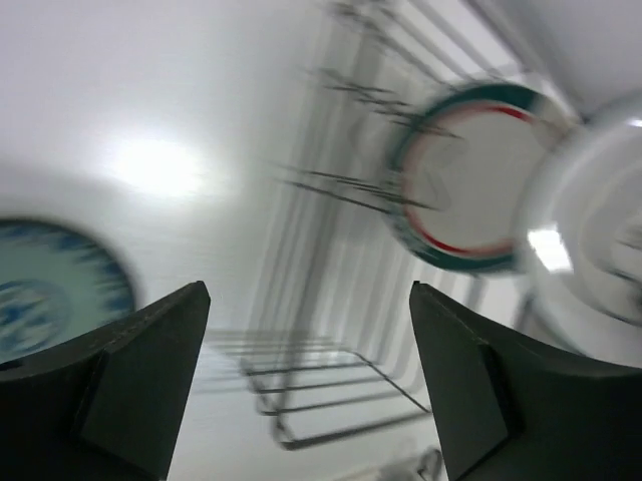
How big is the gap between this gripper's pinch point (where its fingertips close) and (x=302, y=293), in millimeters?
281

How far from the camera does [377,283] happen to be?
502 mm

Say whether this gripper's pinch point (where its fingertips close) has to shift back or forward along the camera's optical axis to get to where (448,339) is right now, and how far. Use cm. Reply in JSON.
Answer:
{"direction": "back", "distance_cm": 4.6}

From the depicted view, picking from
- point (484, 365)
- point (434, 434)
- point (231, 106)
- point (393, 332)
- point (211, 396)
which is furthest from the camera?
point (434, 434)

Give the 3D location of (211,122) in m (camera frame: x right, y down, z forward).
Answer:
(-0.094, -0.098, 0.323)

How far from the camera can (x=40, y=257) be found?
268mm

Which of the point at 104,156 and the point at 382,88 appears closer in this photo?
the point at 104,156

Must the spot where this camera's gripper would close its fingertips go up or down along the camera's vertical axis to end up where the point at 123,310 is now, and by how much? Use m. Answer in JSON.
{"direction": "down", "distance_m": 0.036}

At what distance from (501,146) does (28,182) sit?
40.1 centimetres

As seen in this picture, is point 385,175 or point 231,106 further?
point 385,175

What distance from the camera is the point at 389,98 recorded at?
44.3 centimetres

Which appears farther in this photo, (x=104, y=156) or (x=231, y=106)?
(x=231, y=106)

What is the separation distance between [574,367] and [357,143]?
1.260 feet

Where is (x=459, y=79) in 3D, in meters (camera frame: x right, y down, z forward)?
(0.180, -0.215, 0.519)

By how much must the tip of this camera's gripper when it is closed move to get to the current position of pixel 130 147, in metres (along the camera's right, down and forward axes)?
(-0.137, -0.088, 0.141)

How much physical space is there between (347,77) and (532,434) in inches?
15.39

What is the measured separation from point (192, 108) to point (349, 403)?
0.41 meters

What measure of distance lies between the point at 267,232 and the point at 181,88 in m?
0.15

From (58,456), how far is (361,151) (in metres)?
0.40

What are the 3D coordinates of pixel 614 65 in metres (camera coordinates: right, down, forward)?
(0.533, -0.323, 0.717)

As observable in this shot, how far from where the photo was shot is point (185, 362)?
0.12m

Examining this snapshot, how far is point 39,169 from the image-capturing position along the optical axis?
0.847ft

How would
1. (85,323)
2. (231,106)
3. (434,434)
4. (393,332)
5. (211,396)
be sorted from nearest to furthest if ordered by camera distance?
1. (85,323)
2. (231,106)
3. (211,396)
4. (393,332)
5. (434,434)

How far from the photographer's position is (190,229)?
33.3cm

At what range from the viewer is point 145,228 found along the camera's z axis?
31.0 centimetres

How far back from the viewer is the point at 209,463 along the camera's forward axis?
400mm

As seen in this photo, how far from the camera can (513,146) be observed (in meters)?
0.39
